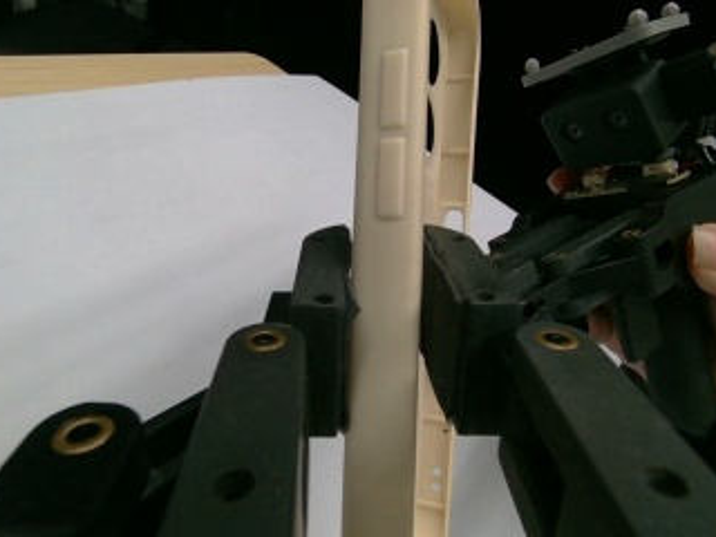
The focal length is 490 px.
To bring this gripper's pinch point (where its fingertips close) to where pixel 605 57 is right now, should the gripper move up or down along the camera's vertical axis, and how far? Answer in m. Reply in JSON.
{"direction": "up", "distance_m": 0.085}

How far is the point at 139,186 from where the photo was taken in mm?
313

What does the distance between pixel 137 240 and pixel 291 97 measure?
284 mm

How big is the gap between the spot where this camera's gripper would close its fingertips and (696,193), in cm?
12.1

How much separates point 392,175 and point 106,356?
188 mm

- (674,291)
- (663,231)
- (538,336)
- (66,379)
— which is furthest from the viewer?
(66,379)

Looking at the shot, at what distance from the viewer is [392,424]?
3.48 inches

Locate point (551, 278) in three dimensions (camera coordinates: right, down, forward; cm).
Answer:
(6.1, 0.3, 15.3)

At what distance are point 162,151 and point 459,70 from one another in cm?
26.0

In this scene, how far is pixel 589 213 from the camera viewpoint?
0.642ft

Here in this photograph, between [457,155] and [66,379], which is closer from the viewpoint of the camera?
[457,155]

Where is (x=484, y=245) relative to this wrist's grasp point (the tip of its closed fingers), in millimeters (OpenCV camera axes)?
(104, -23, 323)

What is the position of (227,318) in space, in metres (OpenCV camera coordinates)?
(-0.071, 0.027, 0.262)

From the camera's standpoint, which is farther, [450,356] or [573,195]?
[573,195]

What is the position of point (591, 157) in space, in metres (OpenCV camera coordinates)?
(0.097, -0.046, 0.201)

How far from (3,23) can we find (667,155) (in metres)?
1.019

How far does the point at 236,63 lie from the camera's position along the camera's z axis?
56.4cm

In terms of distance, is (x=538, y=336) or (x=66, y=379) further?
(x=66, y=379)

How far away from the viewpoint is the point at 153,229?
0.290 m

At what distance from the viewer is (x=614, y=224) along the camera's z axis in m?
0.164

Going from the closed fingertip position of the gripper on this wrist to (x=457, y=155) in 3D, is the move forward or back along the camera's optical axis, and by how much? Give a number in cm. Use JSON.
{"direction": "forward", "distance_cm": 4.9}

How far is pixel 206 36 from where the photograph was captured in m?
1.189

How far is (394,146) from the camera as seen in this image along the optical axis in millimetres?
88

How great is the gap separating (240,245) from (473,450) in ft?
0.606

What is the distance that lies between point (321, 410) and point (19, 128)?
1.084 feet

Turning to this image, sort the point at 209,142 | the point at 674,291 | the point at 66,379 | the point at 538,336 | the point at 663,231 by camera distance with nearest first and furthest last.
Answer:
the point at 538,336, the point at 663,231, the point at 674,291, the point at 66,379, the point at 209,142

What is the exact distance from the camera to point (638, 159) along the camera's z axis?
0.619ft
